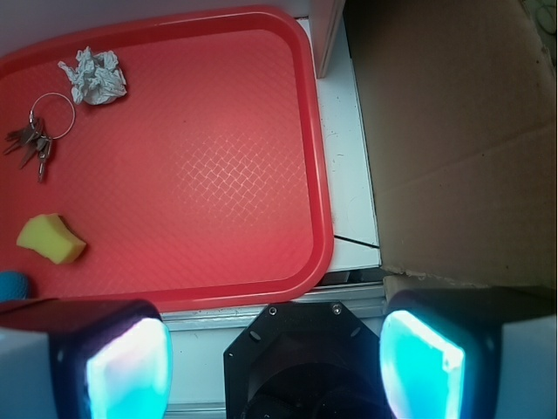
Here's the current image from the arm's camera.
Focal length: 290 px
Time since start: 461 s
Q1. Where along the depth axis is the ball near column 13, row 284, counting from the camera? Reply in plain English.
A1. The distance from the camera to the ball near column 13, row 284 is 296 millimetres.

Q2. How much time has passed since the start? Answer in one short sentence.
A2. 461 seconds have passed since the start.

Q3. From the camera, how far is the sponge near column 51, row 237? Reply in plain English.
A3. The depth of the sponge near column 51, row 237 is 283 millimetres.

Q4. What's the distance to point column 323, row 76 from the camera position? Reply in plain English.
A4. From the lens, point column 323, row 76 is about 313 millimetres away.

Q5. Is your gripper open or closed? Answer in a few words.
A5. It is open.

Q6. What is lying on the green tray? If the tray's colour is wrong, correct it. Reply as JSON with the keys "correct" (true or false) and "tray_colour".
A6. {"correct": false, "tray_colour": "red"}

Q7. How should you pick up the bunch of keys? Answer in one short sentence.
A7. Grip the keys or their ring firmly and lift slowly so they don't slip out.

